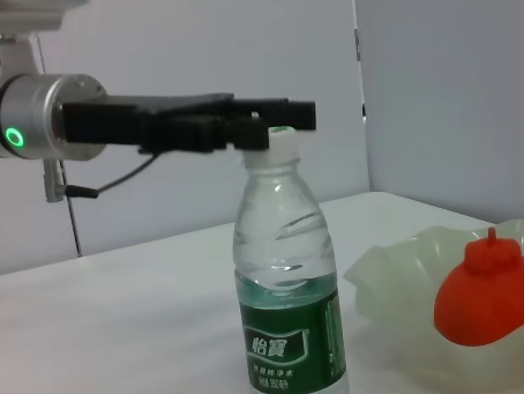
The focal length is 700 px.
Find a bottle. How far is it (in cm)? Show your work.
Pixel: (284, 248)
Edges: (236, 287), (336, 276)
Size in pixels = sqrt((336 - 236)^2 + (287 - 276)^2) = 101 px
Physical size ≈ 5.8 cm
Depth = focal length * physical size / size in pixels = 700 * 5.8 / 101 = 40.2 cm
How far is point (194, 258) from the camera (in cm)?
77.9
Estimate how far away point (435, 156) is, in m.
0.865
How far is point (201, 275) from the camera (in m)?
0.718
